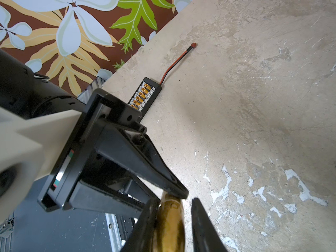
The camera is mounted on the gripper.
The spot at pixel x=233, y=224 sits 25.0 cm from the camera.
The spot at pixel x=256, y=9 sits 35.4 cm from the camera.
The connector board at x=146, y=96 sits 41.1 cm from the camera.
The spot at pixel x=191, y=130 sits 33.7 cm from the camera.
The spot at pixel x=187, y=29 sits 44.2 cm from the camera.
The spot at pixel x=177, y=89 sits 39.1 cm from the camera.
